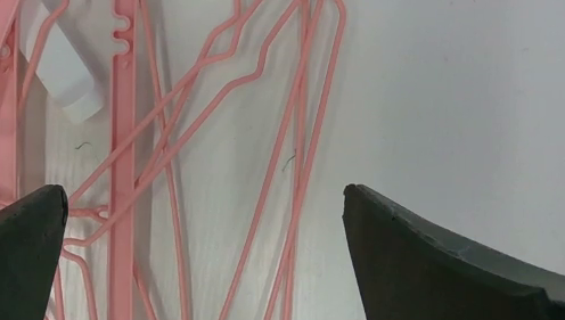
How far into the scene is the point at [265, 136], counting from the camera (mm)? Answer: 326 mm
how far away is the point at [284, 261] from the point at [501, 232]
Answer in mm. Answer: 143 mm
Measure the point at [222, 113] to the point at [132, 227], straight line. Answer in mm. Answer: 94 mm
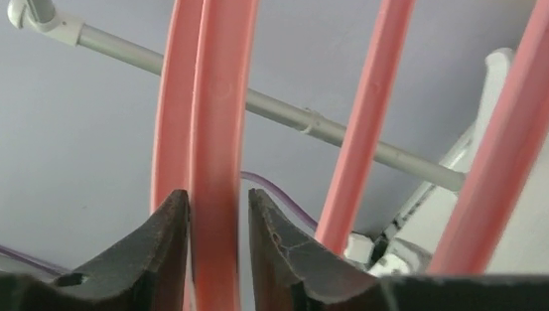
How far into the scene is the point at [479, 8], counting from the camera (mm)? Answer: 591 mm
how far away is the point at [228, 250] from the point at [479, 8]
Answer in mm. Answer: 584 mm
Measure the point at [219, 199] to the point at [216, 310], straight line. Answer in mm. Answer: 35 mm
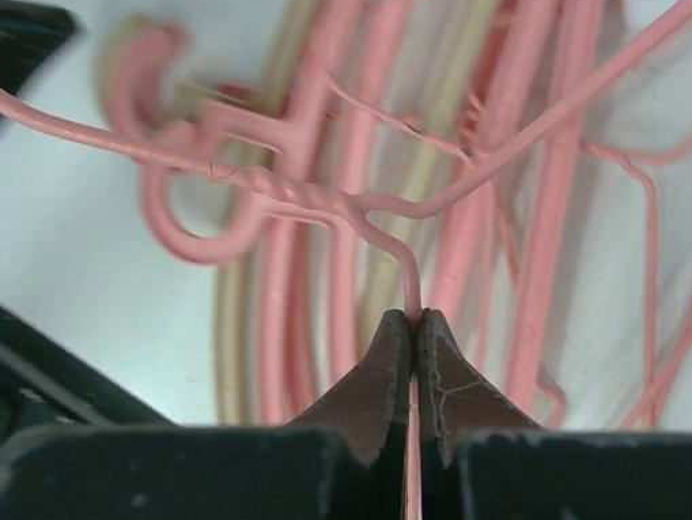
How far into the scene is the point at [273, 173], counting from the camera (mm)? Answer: 317 mm
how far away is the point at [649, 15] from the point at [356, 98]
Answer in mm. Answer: 142 mm
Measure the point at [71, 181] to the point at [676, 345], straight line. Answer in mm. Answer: 375 mm
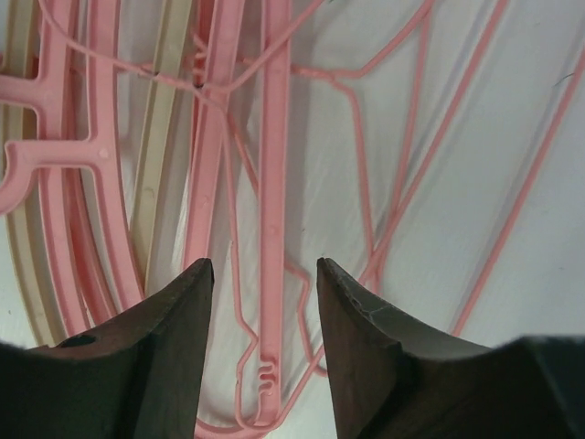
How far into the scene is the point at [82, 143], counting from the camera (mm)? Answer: 222 mm
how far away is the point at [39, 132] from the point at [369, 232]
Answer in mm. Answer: 210 mm
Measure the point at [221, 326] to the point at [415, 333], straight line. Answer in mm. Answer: 213 mm
